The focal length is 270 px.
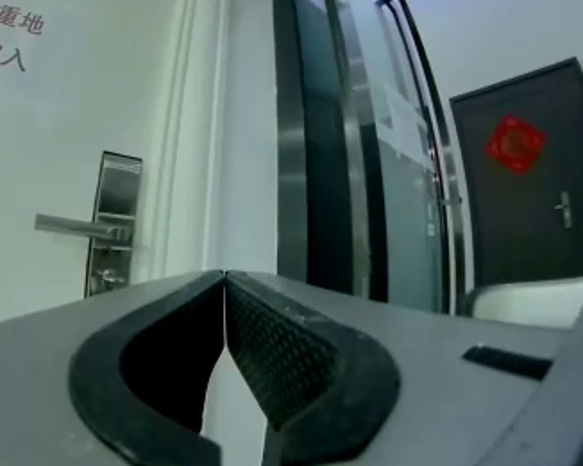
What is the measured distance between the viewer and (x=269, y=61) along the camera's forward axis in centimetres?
63.6

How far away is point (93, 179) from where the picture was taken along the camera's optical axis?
0.347m

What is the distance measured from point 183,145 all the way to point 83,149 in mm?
174

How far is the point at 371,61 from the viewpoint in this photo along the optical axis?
0.752 metres

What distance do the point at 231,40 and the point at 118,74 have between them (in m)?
0.312

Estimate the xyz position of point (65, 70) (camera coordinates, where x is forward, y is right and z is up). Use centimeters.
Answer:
(28.2, -36.7, 24.9)

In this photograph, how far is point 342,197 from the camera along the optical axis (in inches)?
22.96

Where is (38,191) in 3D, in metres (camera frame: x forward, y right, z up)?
(0.284, -0.362, 0.034)

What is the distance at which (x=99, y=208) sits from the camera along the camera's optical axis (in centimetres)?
35.6

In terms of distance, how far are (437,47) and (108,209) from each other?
13.429 feet

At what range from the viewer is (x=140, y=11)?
1.210 ft

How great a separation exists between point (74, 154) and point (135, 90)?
172mm

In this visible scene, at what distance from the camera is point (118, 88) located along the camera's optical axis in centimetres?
36.2

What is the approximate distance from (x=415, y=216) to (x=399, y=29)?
1112mm

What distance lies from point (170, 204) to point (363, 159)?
15.56 inches

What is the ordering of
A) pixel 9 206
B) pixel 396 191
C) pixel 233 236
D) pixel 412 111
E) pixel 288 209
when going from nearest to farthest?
pixel 9 206
pixel 233 236
pixel 288 209
pixel 396 191
pixel 412 111

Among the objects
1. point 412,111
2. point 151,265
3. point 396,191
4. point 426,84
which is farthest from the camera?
point 426,84

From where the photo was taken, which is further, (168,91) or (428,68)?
(428,68)

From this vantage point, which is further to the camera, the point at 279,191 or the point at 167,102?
the point at 279,191

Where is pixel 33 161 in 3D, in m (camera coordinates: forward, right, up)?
(0.271, -0.373, 0.079)

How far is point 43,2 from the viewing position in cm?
21.8

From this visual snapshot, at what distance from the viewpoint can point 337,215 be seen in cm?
58.5

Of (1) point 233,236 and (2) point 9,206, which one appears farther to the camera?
(1) point 233,236
